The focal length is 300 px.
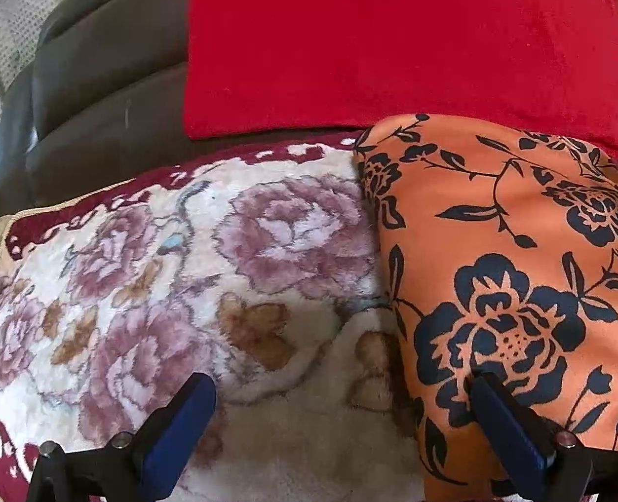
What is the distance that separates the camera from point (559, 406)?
2.79 inches

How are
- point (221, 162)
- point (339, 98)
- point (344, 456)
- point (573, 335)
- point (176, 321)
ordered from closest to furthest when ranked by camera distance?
point (573, 335) < point (344, 456) < point (176, 321) < point (221, 162) < point (339, 98)

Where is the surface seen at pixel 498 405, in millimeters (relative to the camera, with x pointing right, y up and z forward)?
(59, -48, 72)

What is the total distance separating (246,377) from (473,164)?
0.189 metres

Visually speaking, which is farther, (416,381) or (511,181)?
(511,181)

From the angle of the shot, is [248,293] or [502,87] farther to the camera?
[502,87]

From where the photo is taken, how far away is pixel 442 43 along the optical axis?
0.366 m

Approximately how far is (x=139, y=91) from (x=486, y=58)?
1.874 ft

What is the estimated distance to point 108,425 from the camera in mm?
148

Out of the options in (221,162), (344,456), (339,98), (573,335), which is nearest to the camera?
(573,335)

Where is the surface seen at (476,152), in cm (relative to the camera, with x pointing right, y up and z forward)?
(11.0, 7.0, 17.5)

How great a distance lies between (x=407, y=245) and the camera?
148mm

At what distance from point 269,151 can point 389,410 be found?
27.2cm

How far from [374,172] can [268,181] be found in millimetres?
103

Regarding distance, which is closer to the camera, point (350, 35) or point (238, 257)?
point (238, 257)

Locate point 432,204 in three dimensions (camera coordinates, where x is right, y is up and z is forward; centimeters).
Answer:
(6.6, 2.7, 15.4)

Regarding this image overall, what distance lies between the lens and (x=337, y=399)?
0.148 meters

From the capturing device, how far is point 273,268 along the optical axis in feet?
0.682

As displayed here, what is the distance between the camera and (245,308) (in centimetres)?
18.9

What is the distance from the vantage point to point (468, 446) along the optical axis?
81 mm

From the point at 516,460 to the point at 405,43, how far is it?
512mm

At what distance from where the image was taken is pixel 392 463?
0.121 meters

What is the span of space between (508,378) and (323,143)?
29.0 centimetres
